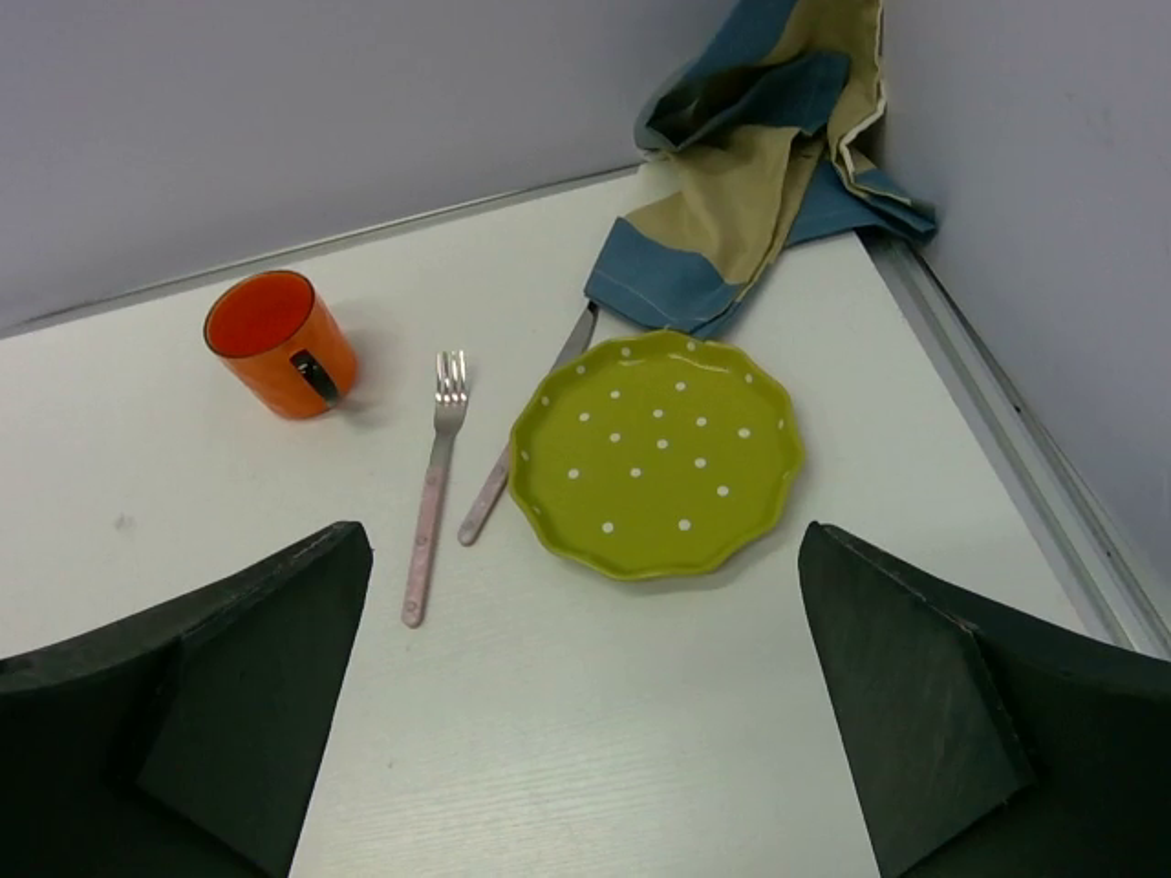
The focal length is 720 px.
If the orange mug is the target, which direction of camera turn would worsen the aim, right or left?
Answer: Right
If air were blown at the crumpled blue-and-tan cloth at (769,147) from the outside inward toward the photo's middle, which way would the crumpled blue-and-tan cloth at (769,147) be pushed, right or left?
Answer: Left
